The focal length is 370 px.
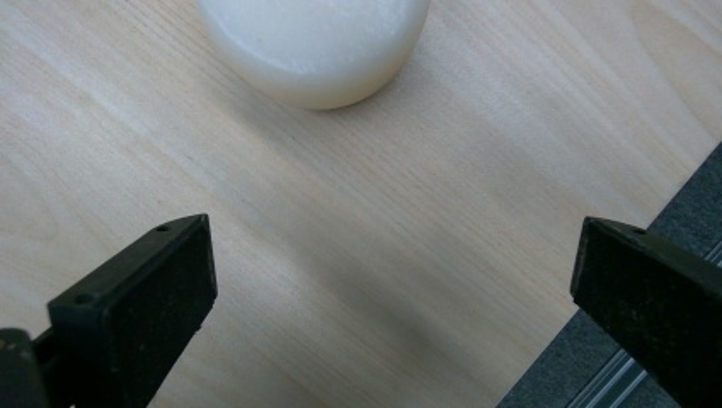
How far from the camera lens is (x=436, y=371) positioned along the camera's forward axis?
0.461ft

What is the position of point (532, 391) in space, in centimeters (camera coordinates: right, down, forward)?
(6.6, 7.2, 14.0)

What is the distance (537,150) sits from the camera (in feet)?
0.44

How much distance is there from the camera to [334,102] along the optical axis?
4.06 inches

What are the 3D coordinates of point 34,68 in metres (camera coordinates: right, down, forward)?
(-0.115, -0.048, 0.130)

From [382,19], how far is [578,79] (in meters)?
0.08

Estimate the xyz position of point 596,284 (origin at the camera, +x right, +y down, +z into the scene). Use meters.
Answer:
(0.053, 0.018, 0.082)

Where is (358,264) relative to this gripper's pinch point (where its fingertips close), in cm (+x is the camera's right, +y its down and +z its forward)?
(-1.0, 1.6, 2.4)

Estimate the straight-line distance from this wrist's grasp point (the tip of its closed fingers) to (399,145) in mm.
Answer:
35

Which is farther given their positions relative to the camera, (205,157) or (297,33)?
(205,157)

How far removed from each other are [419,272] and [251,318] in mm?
65

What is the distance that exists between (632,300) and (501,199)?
0.214 ft

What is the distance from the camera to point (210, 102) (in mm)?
131

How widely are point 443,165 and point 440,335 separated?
0.06m

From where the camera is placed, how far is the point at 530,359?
140 mm

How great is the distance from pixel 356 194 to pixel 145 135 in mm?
79

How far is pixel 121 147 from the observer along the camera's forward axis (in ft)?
0.43

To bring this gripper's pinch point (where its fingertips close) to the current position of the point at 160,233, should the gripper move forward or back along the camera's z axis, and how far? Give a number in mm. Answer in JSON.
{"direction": "back", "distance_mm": 33}

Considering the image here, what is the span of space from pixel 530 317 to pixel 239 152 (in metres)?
0.12

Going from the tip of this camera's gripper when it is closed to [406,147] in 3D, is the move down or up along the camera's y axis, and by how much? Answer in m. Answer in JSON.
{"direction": "up", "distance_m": 0.027}

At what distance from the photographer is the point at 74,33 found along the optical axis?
0.422ft

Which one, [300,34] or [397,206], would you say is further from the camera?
[397,206]

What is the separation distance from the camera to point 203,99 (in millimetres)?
131

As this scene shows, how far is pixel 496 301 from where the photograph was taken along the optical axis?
138 mm

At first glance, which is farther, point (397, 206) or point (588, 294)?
point (397, 206)
